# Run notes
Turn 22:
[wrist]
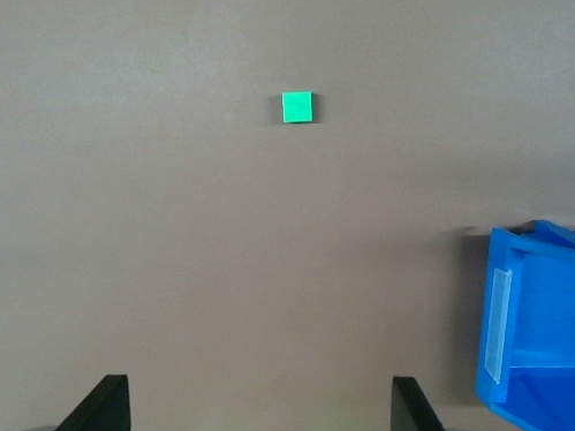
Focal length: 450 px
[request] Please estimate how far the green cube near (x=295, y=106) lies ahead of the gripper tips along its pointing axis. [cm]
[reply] 40.3
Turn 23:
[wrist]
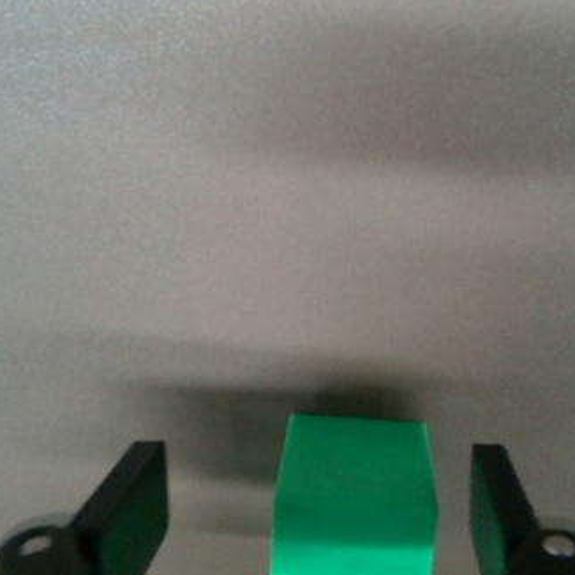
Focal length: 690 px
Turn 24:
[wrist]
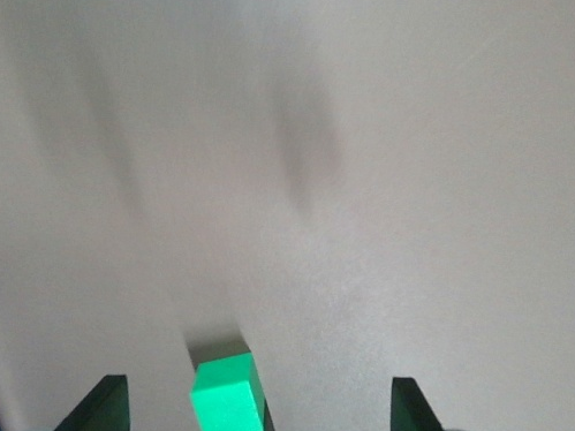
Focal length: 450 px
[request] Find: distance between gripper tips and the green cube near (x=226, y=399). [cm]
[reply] 8.0
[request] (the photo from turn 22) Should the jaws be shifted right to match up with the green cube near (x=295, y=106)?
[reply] Yes
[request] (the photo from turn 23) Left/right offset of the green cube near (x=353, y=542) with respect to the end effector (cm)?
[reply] 0.9 right
